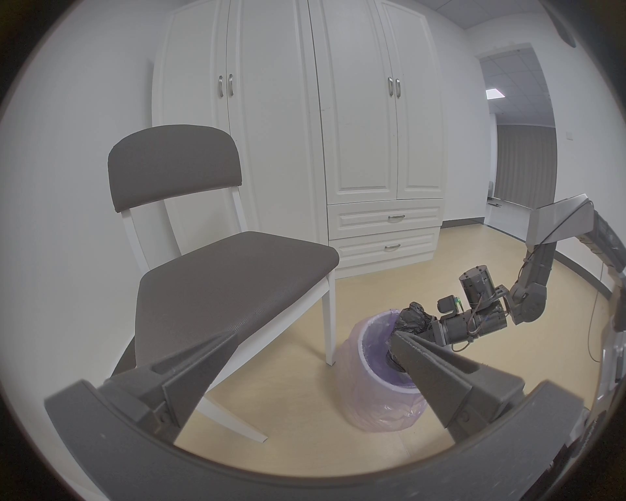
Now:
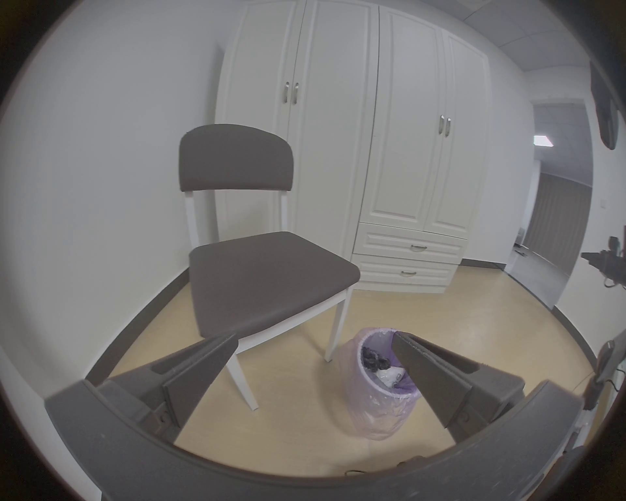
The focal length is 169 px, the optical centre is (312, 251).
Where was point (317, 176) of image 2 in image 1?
[270, 166]
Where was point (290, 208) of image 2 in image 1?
[249, 206]
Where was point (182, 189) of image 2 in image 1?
[117, 209]
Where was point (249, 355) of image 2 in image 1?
[242, 380]
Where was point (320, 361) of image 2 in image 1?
[322, 367]
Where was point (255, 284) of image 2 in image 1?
[205, 299]
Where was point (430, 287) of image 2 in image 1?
[418, 256]
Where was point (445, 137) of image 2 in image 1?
[398, 98]
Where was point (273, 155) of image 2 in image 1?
[212, 148]
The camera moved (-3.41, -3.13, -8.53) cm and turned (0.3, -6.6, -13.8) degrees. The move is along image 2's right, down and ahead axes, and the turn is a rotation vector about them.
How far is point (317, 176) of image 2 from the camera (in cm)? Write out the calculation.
In image 1: (270, 166)
Lens distortion: too large to triangulate
Depth ≈ 78.5 cm
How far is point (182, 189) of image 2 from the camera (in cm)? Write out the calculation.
In image 1: (117, 209)
Lens distortion: too large to triangulate
Depth ≈ 38.8 cm
